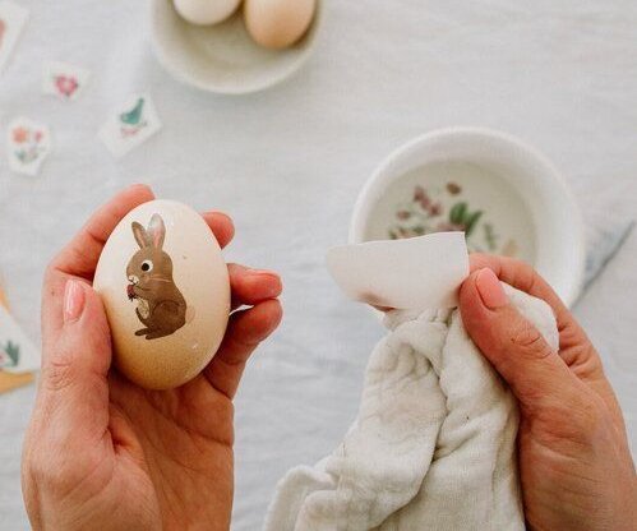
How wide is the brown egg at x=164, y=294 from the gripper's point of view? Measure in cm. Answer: 3.9 centimetres.
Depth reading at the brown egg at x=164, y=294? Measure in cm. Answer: 33.3 centimetres.
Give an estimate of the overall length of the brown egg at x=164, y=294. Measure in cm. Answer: 5.8 centimetres.
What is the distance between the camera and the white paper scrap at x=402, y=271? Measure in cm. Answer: 32.9 centimetres.
